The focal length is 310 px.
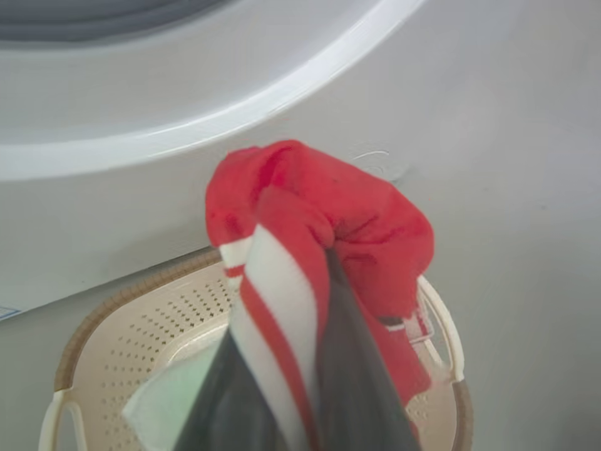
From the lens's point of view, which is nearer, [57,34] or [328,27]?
[57,34]

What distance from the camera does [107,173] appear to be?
0.753ft

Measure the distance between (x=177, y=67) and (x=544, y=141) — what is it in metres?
0.663

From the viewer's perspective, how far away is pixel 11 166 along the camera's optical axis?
197 mm

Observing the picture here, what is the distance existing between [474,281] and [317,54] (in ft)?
1.282

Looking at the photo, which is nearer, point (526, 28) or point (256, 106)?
point (256, 106)

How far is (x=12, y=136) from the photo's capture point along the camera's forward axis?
19.1 cm

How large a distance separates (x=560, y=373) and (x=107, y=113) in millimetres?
595

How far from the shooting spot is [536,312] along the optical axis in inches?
17.22

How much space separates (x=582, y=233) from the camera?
1.615 feet

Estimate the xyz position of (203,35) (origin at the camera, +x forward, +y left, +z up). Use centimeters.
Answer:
(18.5, 6.0, 11.6)

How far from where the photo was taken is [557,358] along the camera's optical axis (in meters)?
0.415

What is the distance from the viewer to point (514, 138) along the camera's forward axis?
0.566 m

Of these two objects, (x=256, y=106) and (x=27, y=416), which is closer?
(x=256, y=106)

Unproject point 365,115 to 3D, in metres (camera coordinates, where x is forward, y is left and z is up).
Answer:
(0.284, -0.060, 0.102)

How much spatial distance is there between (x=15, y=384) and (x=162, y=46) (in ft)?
1.423

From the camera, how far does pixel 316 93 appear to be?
23.5 cm
